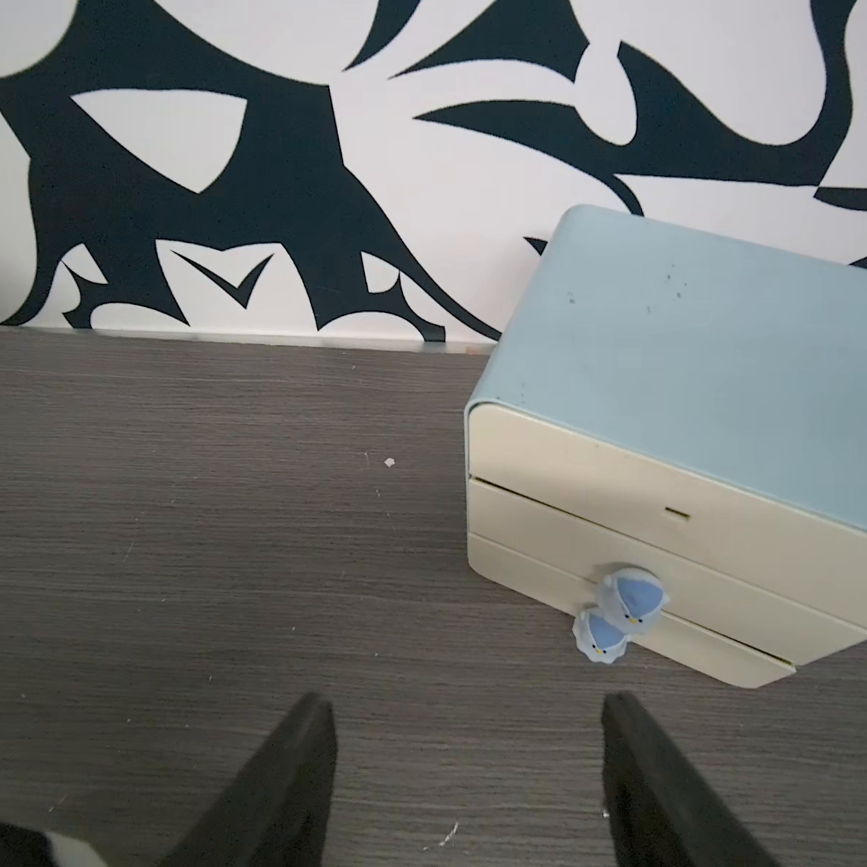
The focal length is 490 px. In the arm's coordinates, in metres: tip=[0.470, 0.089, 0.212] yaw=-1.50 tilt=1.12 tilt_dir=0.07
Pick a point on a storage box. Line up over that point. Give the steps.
Storage box: at (712, 428)
Going straight down, the gripper lands at: (475, 790)
Error right in the image ≈ 0.082 m
Error up in the image ≈ 0.090 m
Image right, in the arm's axes = (cos(yaw), sin(yaw)) = (cos(-1.50), sin(-1.50)) = (0.071, -0.997)
Image up, in the arm's axes = (-sin(yaw), cos(yaw)) = (0.997, 0.071)
Move = error right × image right + error up × image up = 0.082 × (0.071, -0.997) + 0.090 × (0.997, 0.071) = (0.096, -0.075) m
New position = tip + move = (0.470, 0.089) + (0.096, -0.075) = (0.566, 0.014) m
Length of the move = √(0.096² + (-0.075)²) = 0.122 m
Lined up to begin with (within 0.02 m)? 0.122 ≥ 0.02, so no
